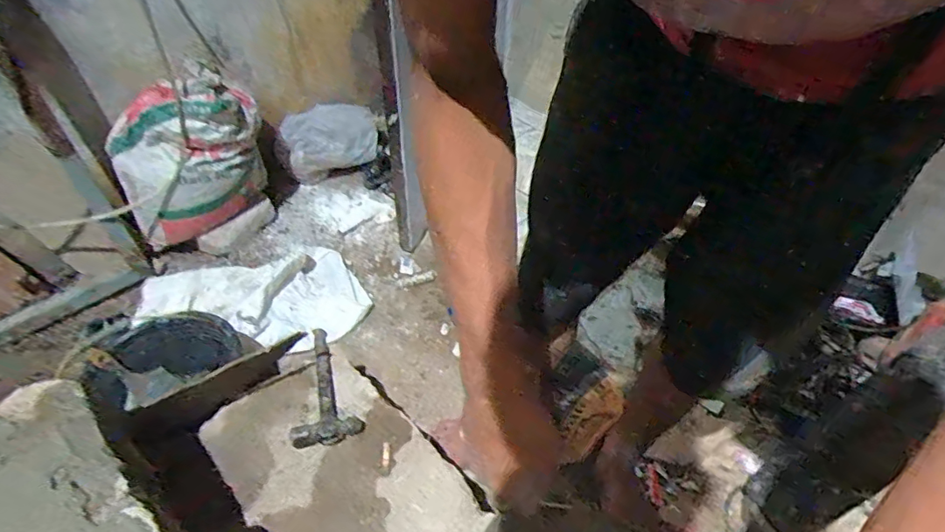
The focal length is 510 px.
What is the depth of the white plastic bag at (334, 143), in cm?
149.1
